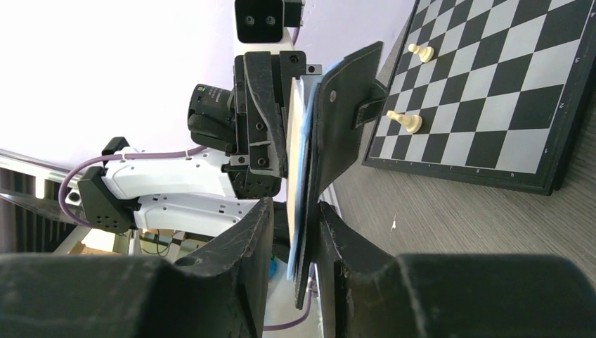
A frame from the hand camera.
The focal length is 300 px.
Answer this for the image: point [434, 103] closer to the camera than point [524, 117]? Reply YES or NO.
NO
Who's closer to the camera, point [539, 181] or point [527, 18]?
point [539, 181]
camera to point [216, 36] distance pls
A rough figure will do.
~63 cm
Give me the depth of point [263, 265]. A rough figure will do.
~11 cm
Distance, point [263, 265] to point [527, 18]? A rough figure will do.
~33 cm
Give me the depth of point [570, 177]. A rough figure will do.
~22 cm
